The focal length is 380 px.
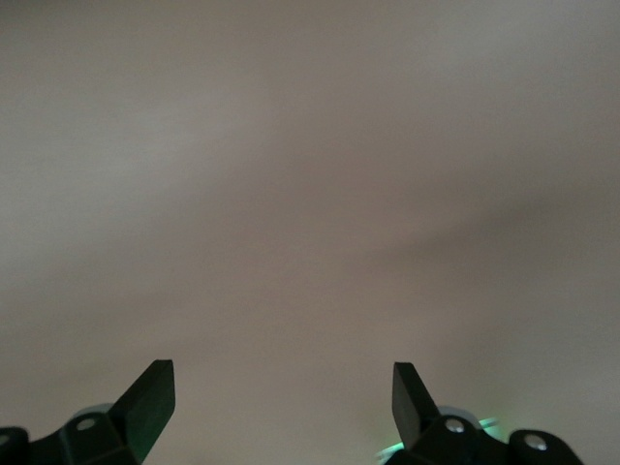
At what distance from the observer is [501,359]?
1.959ft

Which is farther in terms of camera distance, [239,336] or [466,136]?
[239,336]

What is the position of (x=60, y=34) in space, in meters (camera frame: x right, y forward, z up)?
(-0.332, 0.490, 0.263)

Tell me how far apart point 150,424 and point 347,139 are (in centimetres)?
45.4

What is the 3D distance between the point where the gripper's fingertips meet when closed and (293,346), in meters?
0.441

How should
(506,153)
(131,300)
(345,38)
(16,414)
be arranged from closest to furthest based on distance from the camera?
(345,38) → (506,153) → (131,300) → (16,414)

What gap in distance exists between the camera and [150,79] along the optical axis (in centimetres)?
50.3

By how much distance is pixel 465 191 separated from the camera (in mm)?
539

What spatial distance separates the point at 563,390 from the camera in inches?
23.88

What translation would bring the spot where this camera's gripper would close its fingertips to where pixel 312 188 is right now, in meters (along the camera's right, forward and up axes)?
(0.011, 0.373, 0.125)

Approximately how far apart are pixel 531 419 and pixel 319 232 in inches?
18.78

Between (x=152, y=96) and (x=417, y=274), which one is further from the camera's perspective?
(x=417, y=274)

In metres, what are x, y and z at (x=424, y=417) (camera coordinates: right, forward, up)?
(0.034, 0.113, -0.056)

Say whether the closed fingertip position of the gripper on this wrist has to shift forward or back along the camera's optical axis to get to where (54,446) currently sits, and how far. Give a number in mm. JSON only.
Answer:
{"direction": "back", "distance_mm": 62}

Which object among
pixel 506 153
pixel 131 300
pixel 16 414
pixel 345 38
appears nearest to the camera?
pixel 345 38

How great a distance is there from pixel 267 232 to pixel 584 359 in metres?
0.544

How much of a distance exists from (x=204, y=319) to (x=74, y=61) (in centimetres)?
40.2

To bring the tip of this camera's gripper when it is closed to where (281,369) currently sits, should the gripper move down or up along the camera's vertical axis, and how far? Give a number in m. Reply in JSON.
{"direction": "down", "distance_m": 0.157}

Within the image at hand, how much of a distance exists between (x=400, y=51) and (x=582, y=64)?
0.817 ft

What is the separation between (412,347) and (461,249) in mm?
172

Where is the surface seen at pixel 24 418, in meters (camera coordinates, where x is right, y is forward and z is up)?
(-0.473, 0.612, -0.304)

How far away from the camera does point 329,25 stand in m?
0.491

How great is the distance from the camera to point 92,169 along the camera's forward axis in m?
0.527

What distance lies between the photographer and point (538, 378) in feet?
1.979

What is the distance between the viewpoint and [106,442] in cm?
10.1

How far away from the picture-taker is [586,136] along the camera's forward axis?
1.719 ft
